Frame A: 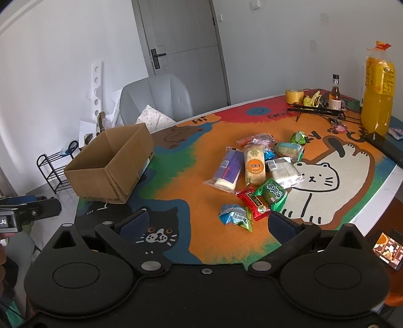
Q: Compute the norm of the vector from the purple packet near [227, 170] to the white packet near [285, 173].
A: 0.110 m
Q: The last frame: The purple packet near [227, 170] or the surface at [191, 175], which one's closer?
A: the purple packet near [227, 170]
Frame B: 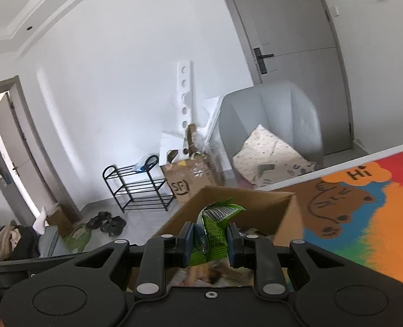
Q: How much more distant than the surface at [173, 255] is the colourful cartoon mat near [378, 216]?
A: 0.172 m
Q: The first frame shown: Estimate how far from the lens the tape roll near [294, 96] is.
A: 0.650 m
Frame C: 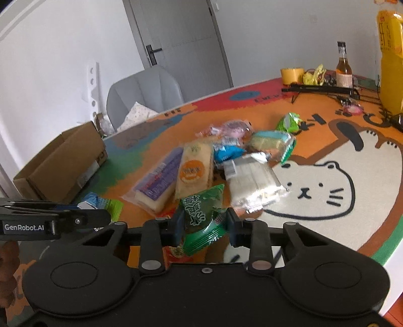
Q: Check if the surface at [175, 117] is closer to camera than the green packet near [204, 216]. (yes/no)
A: no
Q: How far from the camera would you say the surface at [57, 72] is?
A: 1.338 m
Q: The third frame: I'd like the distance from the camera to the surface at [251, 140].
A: 0.258 m
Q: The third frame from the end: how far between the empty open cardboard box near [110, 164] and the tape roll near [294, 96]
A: 0.676 m
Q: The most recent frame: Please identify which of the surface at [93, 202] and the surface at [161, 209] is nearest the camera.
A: the surface at [93, 202]
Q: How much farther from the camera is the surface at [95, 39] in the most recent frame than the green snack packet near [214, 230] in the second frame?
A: 1.208 m
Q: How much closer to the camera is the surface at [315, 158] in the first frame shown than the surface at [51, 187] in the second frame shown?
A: 1.858 m
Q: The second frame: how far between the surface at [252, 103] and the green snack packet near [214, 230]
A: 0.958 m
